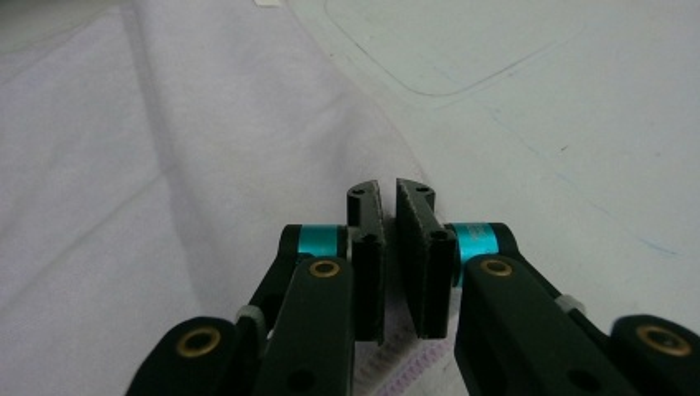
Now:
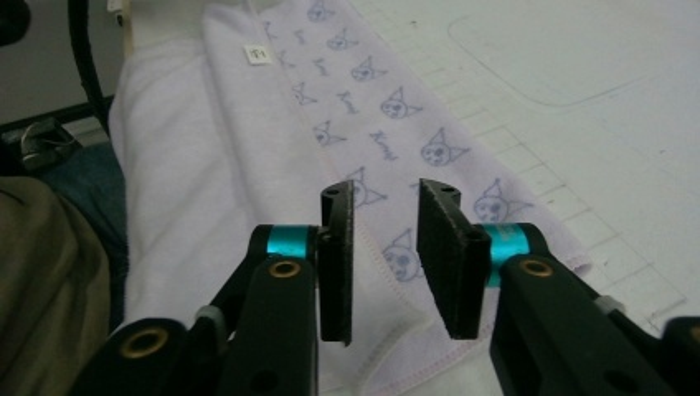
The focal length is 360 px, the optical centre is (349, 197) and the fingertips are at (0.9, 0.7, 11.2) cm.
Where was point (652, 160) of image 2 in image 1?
[551, 163]
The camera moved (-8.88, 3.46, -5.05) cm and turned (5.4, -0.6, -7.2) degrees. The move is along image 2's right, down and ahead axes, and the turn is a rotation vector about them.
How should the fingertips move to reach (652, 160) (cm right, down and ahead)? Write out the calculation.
Same point in image 1: (551, 163)
Lens distortion: small
Without the rotation = (551, 163) rotated by (-5.4, 0.6, 7.2) degrees = (556, 223)
Shift in x = 556 - 652 = -96 px
Pixels from centre = 556 - 349 = 207 px
Depth = (focal length * move right - pixels from centre * move ahead) / shift = (360 * (-8.88) - 207 * (-5.05)) / (-96) = (-3196.8 - (-1045.35)) / (-96) = -2151.45 / (-96) = 22.4 cm
Right of the camera: about 19.1 cm
Down from the camera: about -2.3 cm
Offset = (right, down, depth) - fingertips = (19.1, -2.3, 22.4) - (0.9, 0.7, 11.2) = (18.2, -3.0, 11.2) cm
Would the fingertips close on that exact spot? no
